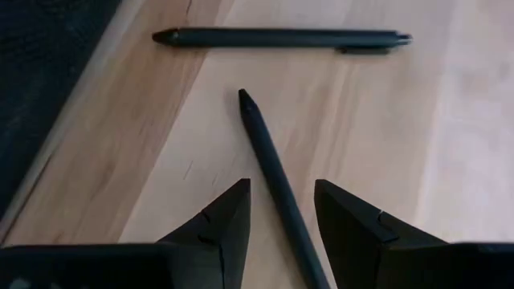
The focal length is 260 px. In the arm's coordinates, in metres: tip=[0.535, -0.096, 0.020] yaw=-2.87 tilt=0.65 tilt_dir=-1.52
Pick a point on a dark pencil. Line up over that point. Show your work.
Dark pencil: pixel (279, 187)
Spot straight below the gripper: (278, 192)
Offset right in the picture ≈ 0.001 m
Offset up in the picture ≈ 0.003 m
Picture right, in the arm's axes = (cos(yaw), sin(yaw)) = (cos(-2.87), sin(-2.87)) = (-0.963, -0.268)
Picture up, in the arm's axes = (-sin(yaw), cos(yaw)) = (0.268, -0.963)
Move = offset right × picture right + offset up × picture up = 0.001 × (-0.963, -0.268) + 0.003 × (0.268, -0.963) = (0.000, -0.003) m
Target = tip + move = (0.535, -0.096) + (0.000, -0.003) = (0.535, -0.099) m
Distance to move = √(0.000² + (-0.003)²) = 0.003 m
Lined up before moving (within 0.02 m)? 0.003 < 0.02, so yes
